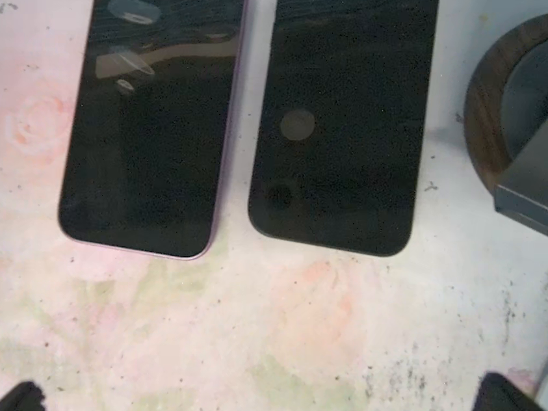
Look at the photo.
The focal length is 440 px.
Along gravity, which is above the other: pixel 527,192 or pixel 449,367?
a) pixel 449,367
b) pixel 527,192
b
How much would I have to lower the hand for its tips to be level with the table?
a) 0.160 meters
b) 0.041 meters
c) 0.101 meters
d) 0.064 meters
c
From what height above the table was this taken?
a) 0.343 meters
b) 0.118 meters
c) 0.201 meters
c
